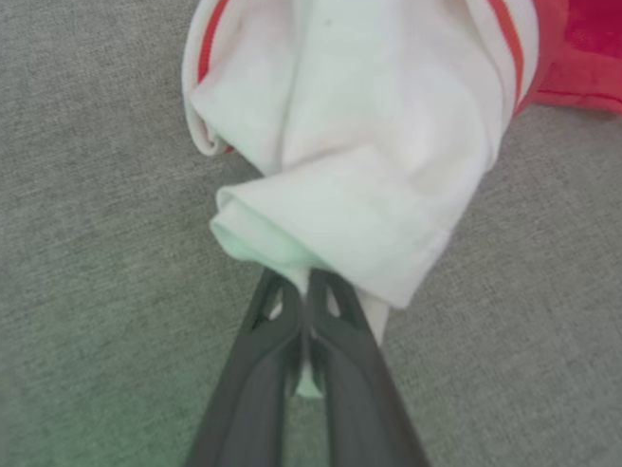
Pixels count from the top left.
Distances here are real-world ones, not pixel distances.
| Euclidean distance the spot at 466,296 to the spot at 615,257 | 5.4 cm |
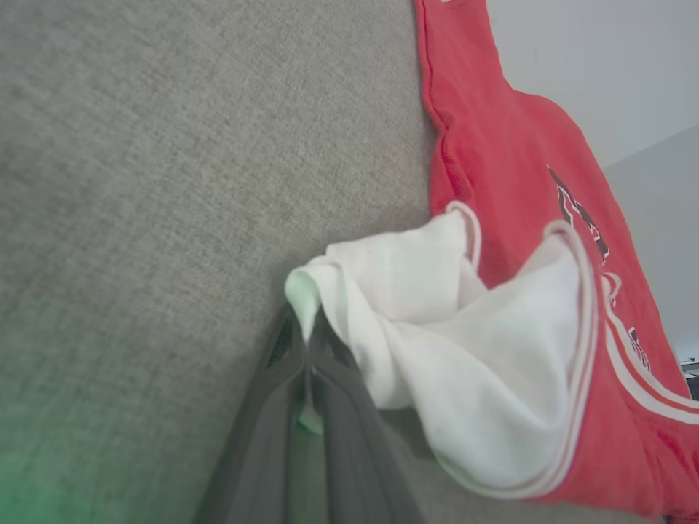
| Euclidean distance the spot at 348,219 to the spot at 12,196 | 7.7 cm |
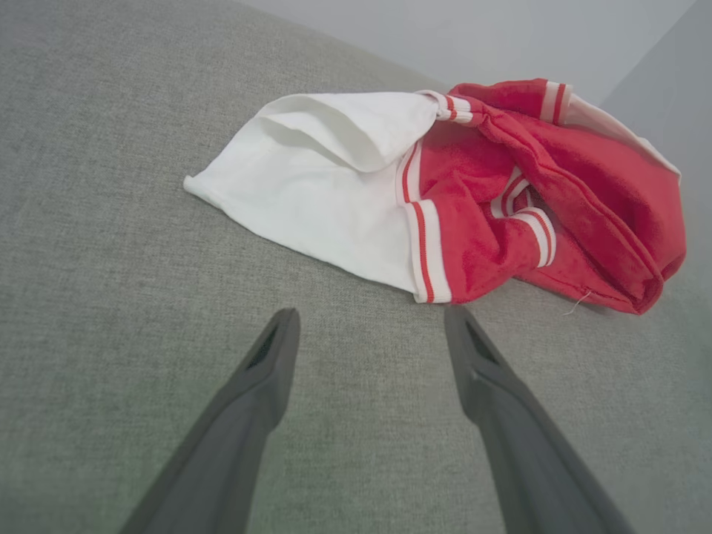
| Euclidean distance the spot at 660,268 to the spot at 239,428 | 25.6 cm |
